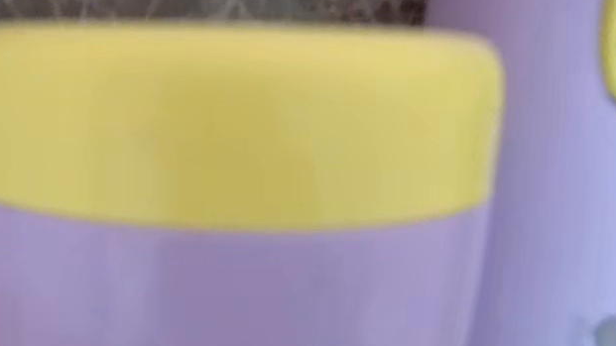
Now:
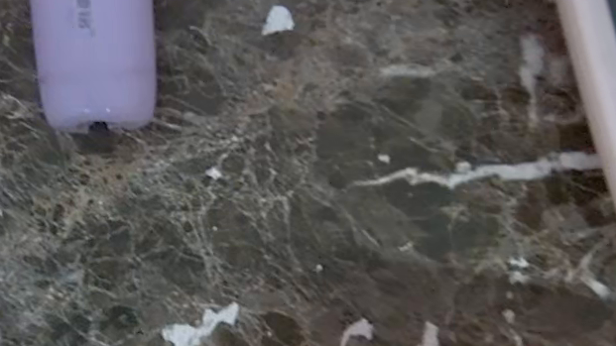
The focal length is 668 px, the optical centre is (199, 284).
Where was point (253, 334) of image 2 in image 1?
out of view
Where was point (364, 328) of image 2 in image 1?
out of view
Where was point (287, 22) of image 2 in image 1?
out of view
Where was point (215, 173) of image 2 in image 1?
out of view
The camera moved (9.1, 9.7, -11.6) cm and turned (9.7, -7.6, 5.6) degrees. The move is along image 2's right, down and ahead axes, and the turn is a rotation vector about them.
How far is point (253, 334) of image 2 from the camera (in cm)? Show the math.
Match in image 1: out of view, so can't triangulate
Depth by eye ≈ 23.0 cm
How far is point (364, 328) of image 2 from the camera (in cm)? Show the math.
Match in image 1: out of view, so can't triangulate
Depth by eye ≈ 22.8 cm
